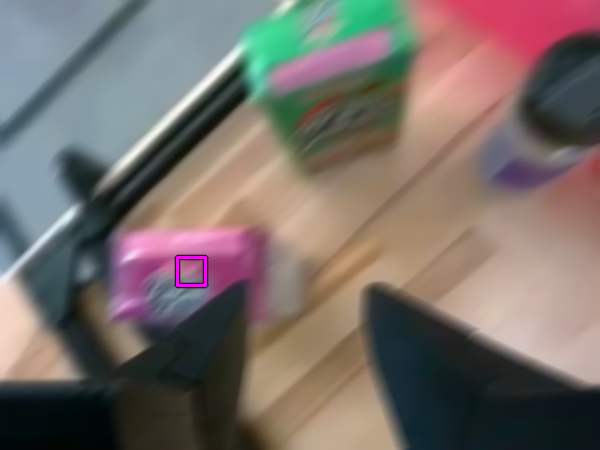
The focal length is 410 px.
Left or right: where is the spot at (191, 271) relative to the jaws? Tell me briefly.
Easy: left.

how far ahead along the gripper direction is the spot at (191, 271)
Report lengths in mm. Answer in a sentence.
That'd be 58 millimetres.

